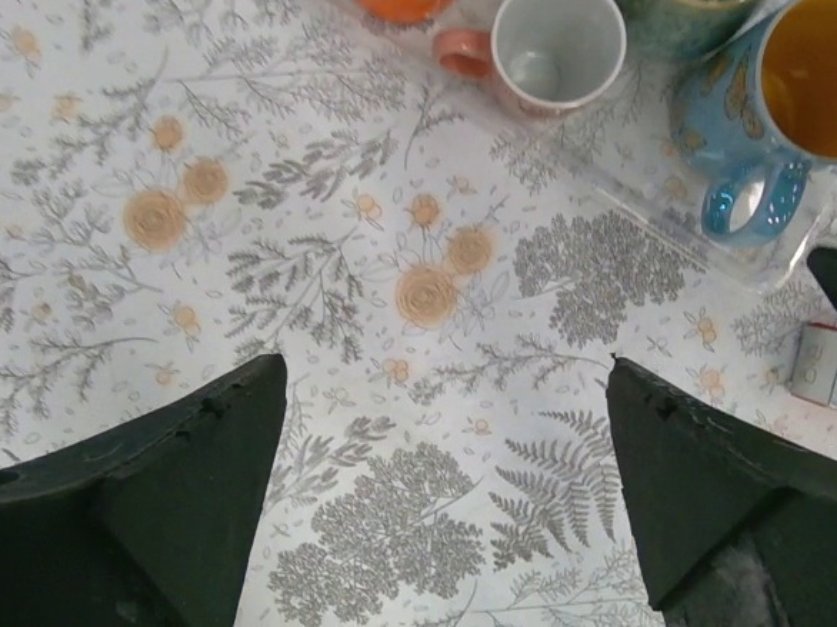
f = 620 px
If each half of the frame held a separate inventory, which half's inventory, left or right, would contain the pink printed mug at (547, 59)?
Right.
Would 'it's to the right of the blue butterfly mug at (799, 102)' be a correct hint for locating the pink printed mug at (547, 59) in this photo?
No.
